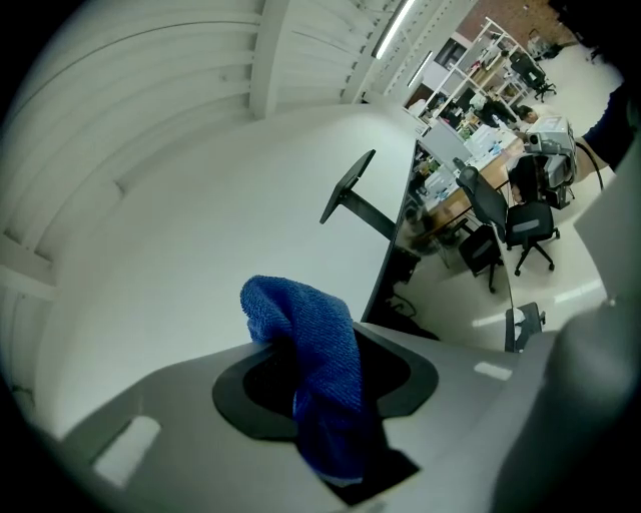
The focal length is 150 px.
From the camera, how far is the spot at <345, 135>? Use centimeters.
The camera is 115.7 centimeters from the spot at <345, 135>.

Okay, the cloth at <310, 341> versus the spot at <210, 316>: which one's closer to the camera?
It looks like the cloth at <310, 341> is nearer.

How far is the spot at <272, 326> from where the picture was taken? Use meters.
Roughly 0.085 meters.

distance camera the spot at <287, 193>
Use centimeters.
The spot at <287, 193> sits about 73.1 centimeters away.

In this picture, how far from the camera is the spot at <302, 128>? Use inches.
About 39.6 inches.

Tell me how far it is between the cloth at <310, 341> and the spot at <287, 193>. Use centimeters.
76.1 centimeters

